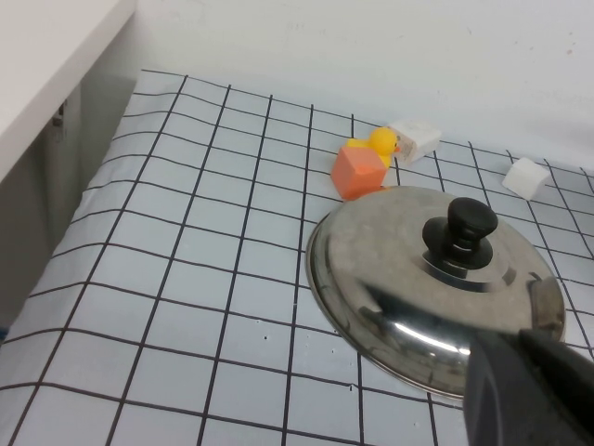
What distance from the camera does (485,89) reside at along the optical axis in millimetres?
643

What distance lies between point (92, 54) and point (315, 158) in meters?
0.227

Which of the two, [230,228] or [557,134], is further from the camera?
[557,134]

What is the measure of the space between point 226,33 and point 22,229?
0.354m

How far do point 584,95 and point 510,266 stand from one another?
1.090ft

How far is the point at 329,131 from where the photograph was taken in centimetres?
60.8

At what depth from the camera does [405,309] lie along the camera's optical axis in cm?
37.0

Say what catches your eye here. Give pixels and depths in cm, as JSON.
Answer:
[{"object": "white ledge", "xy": [47, 57], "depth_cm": 45.3}, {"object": "lid", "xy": [408, 269], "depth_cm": 39.3}]

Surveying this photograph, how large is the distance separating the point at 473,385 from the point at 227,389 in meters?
0.248

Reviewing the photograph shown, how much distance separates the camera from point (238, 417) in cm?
32.4

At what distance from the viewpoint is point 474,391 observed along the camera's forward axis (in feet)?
0.352

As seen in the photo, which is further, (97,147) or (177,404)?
(97,147)

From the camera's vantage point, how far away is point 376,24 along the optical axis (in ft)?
1.977

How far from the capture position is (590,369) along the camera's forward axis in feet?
0.304

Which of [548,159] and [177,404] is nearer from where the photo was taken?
[177,404]

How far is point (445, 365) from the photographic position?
36.4 centimetres

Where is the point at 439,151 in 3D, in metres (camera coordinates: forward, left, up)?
(0.634, -0.165, 0.089)

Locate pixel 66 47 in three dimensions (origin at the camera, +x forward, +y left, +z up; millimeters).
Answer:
(471, 189, 153)
